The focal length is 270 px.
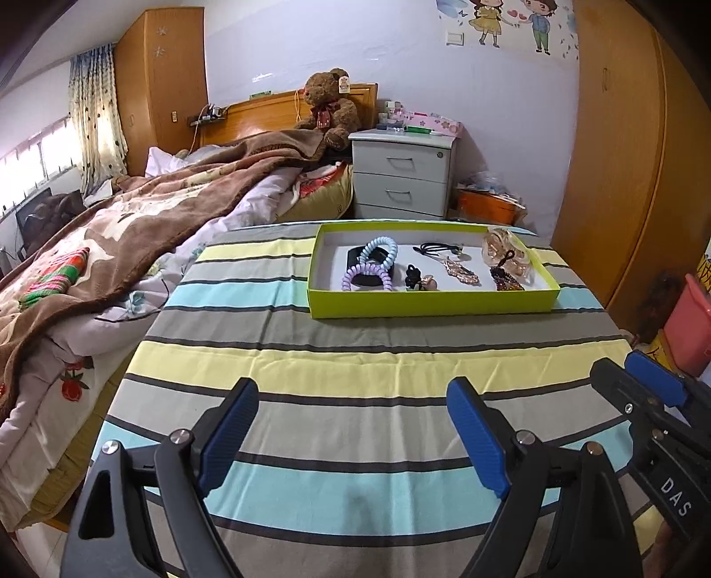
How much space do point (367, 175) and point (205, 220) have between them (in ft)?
2.218

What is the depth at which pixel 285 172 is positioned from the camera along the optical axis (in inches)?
34.05

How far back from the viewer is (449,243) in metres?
0.369

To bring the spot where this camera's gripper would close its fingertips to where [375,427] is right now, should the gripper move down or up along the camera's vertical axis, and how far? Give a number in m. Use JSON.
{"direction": "down", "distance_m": 0.051}

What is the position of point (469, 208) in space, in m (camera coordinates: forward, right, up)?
(1.127, 0.546, 0.451)

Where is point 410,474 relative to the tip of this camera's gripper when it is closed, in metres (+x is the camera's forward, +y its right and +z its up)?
(0.022, 0.039, -0.076)

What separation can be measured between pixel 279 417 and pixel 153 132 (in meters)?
2.233

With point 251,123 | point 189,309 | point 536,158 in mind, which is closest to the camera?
point 189,309

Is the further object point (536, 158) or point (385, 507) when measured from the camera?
point (536, 158)

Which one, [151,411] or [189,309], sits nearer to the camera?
[151,411]

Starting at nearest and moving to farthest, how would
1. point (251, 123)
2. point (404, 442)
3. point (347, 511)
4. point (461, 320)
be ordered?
point (347, 511) < point (404, 442) < point (461, 320) < point (251, 123)

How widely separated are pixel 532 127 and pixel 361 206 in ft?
3.283

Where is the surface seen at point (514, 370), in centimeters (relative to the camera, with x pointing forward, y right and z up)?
(20.9, 14.6, -5.8)

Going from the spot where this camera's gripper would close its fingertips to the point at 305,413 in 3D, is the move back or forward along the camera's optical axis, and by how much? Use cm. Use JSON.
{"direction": "forward", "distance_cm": 5.9}

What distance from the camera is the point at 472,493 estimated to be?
0.136 meters

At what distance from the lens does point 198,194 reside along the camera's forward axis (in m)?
0.858

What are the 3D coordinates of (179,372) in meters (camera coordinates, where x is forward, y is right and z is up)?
(0.213, -0.160, -0.062)

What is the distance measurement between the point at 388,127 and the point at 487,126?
533 millimetres

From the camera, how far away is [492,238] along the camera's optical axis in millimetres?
324

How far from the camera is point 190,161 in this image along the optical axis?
1342 mm

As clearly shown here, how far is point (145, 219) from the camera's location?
0.611m

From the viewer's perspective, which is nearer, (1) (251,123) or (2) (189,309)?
(2) (189,309)

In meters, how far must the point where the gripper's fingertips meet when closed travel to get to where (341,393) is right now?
0.080

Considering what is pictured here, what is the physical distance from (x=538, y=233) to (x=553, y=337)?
4.519ft

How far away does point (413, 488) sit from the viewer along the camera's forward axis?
0.144 m

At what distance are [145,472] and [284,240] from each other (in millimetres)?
370

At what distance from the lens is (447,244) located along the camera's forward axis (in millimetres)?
370
